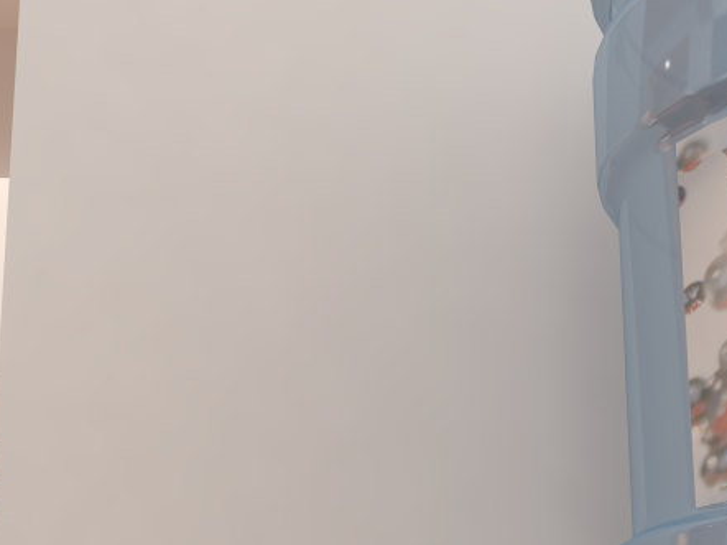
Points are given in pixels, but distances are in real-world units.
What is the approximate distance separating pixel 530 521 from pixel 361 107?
306mm

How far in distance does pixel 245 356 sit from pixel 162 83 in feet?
0.66

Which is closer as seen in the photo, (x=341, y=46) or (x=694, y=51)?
(x=694, y=51)

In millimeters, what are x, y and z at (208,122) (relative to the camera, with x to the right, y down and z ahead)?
(-106, -101, 1010)

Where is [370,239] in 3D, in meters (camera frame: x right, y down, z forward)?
(0.01, -0.02, 0.99)

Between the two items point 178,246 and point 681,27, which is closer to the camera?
point 681,27

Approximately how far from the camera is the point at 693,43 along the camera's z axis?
64 cm

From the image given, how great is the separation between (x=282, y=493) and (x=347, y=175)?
22 centimetres

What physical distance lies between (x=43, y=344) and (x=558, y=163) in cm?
37

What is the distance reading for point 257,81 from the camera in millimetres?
1020

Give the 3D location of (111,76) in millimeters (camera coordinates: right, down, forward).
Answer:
(-172, -133, 1021)

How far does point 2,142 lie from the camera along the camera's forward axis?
6145 millimetres

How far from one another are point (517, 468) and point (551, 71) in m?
0.28

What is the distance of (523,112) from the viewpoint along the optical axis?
3.33 feet

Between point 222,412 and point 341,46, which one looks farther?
point 341,46

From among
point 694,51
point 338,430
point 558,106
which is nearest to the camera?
point 694,51

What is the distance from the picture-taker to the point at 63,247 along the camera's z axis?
0.98 meters

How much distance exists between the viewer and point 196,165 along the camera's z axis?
1002 millimetres

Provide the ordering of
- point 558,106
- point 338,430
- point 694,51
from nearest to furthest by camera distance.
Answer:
point 694,51, point 338,430, point 558,106

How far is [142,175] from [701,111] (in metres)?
0.46

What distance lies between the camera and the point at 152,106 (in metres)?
1.01

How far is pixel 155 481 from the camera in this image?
94cm

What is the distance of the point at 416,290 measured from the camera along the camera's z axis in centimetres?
98
